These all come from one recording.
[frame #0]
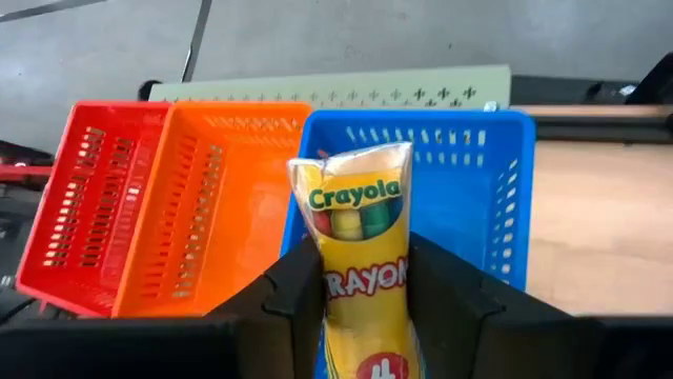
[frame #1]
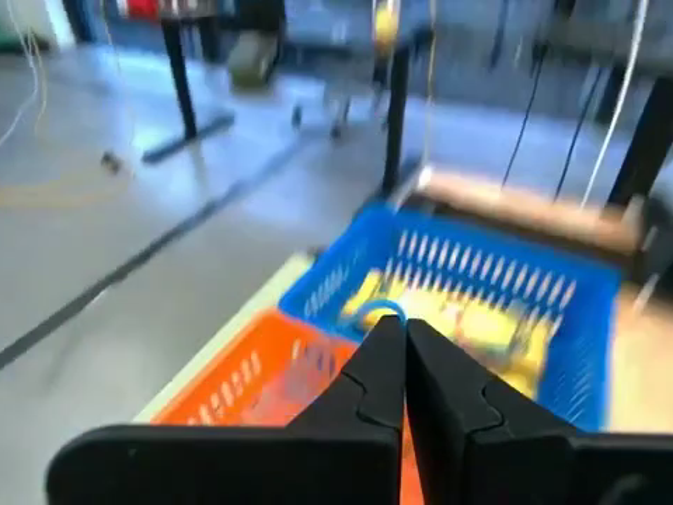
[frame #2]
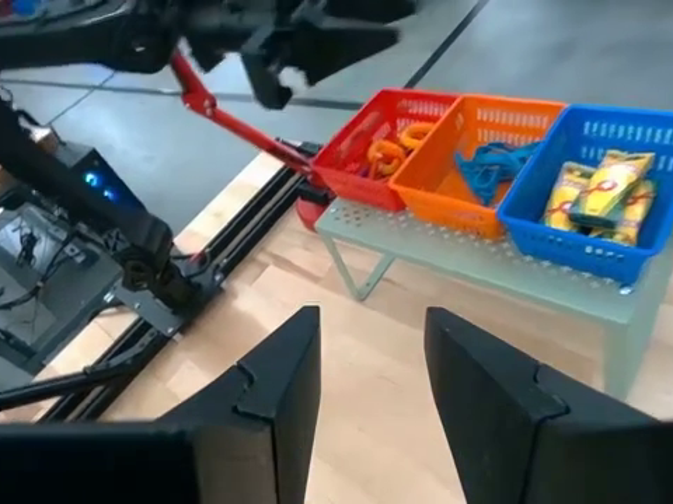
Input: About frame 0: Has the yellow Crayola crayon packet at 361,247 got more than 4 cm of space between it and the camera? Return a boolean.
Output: True
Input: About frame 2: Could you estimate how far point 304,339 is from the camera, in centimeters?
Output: About 8.5 cm.
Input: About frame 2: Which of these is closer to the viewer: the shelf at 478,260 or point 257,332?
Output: The shelf at 478,260.
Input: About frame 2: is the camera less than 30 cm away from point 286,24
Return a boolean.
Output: False
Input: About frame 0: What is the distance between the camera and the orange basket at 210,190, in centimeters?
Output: About 26.3 cm.
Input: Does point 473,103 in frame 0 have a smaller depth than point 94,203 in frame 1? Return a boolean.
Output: True
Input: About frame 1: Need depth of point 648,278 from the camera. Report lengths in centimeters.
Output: About 51.3 cm.
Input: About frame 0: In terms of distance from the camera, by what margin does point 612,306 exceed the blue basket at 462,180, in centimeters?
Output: About 8.3 cm.
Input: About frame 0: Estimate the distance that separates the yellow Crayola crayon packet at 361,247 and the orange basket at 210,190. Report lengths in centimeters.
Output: About 20.5 cm.
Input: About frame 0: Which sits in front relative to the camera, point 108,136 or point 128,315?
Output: Point 128,315.
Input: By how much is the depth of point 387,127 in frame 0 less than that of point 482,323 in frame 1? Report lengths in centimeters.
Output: 5.3 cm.
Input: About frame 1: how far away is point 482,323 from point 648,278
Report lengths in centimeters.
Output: About 40.3 cm.
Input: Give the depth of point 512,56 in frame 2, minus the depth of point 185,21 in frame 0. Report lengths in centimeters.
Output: 58.2 cm.
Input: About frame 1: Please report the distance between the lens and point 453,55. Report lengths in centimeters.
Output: About 240.9 cm.
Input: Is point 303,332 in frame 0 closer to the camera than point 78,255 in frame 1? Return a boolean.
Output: True
